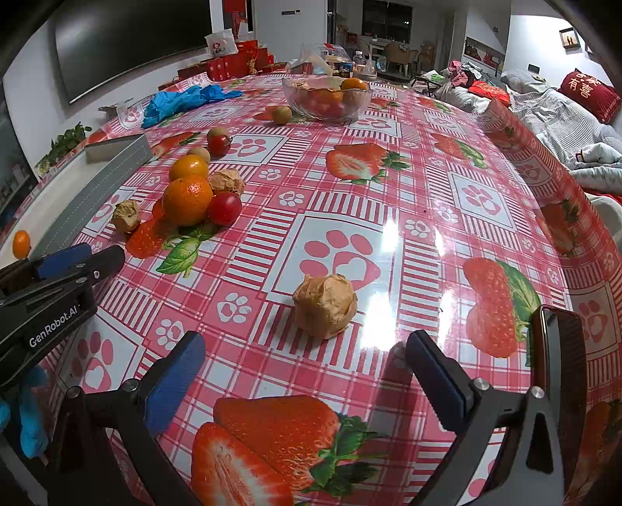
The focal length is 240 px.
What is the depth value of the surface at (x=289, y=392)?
9.9 centimeters
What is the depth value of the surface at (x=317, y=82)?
29.7 centimeters
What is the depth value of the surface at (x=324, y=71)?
57.6 centimeters
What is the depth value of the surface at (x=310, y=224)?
16.1 centimeters
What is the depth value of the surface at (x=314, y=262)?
14.2 centimeters
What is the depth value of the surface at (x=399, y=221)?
16.3 centimeters
